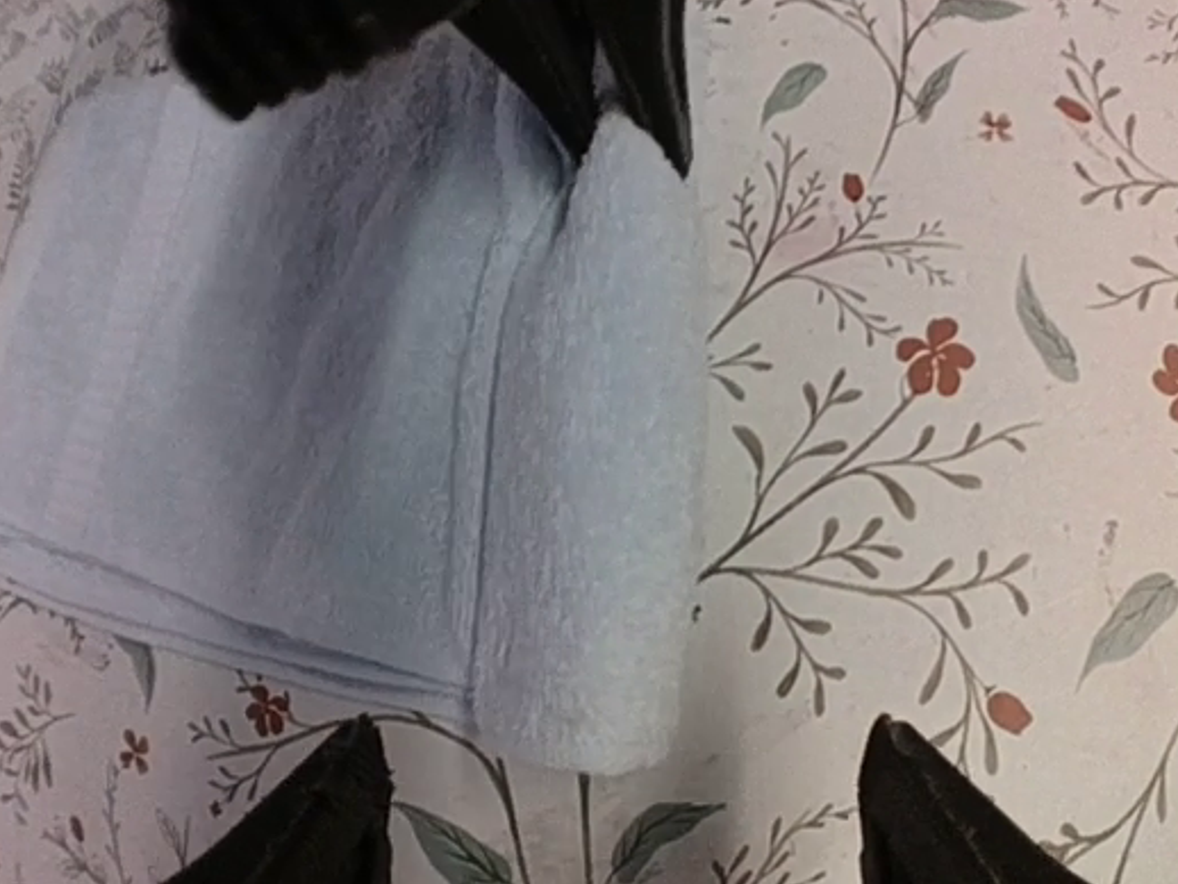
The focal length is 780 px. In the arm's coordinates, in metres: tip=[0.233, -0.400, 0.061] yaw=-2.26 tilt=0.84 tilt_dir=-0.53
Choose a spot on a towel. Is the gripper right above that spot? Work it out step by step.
Towel: at (335, 412)
Going straight down, the gripper lands at: (657, 742)
Offset right in the image ≈ -0.078 m
Offset up in the image ≈ 0.070 m
Image right, in the arm's axes = (cos(yaw), sin(yaw)) = (cos(-2.26), sin(-2.26)) = (-0.636, -0.772)
Image up, in the arm's axes = (-sin(yaw), cos(yaw)) = (0.772, -0.636)
Move = offset right * image right + offset up * image up = -0.078 * (-0.636, -0.772) + 0.070 * (0.772, -0.636) = (0.104, 0.016) m
Goal = tip + move = (0.233, -0.400) + (0.104, 0.016) = (0.337, -0.384) m
Length of the move = sqrt(0.104^2 + 0.016^2) = 0.105 m
Lined up (within 0.02 m)? 0.105 >= 0.02, so no
